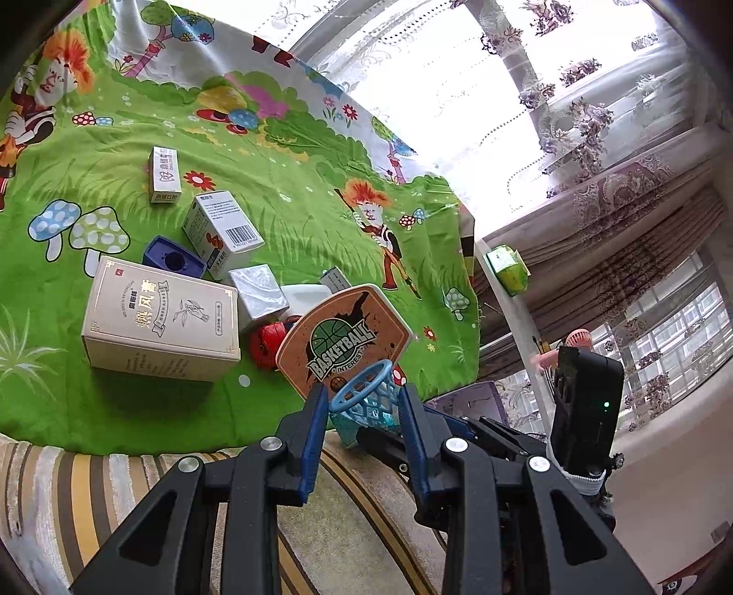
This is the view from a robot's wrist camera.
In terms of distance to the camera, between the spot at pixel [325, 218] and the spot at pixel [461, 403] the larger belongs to the spot at pixel [461, 403].
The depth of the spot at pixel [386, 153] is 601 mm.
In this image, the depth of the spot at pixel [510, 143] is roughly 675 mm.
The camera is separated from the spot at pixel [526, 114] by 532 mm.
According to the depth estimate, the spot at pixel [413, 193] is 575 mm from the camera.
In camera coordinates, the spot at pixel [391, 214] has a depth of 554 mm.
